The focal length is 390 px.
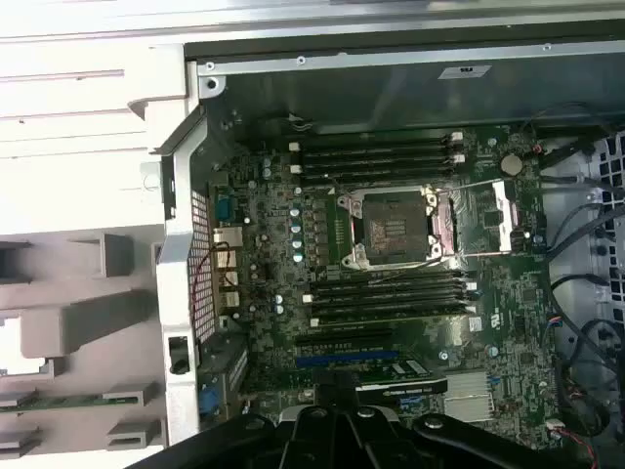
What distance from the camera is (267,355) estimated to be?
0.353m

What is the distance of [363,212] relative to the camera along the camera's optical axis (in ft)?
1.171

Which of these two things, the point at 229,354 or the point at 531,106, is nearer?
the point at 229,354

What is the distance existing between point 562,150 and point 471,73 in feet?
0.608

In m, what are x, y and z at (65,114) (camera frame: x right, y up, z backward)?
(-0.242, 0.122, -0.375)

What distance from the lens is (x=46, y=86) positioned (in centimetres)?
37.6

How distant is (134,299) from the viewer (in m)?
0.345

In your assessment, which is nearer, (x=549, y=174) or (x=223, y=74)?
(x=223, y=74)

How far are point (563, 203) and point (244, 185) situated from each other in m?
0.314

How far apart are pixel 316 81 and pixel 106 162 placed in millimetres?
248

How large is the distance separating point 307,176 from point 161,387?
0.789 ft

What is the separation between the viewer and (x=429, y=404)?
0.355 m

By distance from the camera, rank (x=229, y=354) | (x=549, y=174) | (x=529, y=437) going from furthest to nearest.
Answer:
(x=549, y=174) > (x=529, y=437) > (x=229, y=354)

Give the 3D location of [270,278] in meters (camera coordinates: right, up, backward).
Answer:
(-0.038, -0.036, -0.356)

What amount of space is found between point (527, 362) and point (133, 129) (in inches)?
17.28

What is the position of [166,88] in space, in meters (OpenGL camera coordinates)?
(-0.079, 0.082, -0.208)

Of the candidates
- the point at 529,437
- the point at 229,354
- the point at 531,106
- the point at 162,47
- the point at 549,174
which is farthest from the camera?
the point at 549,174

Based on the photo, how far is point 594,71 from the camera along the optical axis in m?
0.256

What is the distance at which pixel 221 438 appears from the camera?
9.9 centimetres

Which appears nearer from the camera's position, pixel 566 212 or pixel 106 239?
pixel 106 239

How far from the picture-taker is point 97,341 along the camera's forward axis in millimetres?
361

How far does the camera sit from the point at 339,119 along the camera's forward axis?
32.7 cm

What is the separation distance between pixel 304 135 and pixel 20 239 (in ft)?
0.940
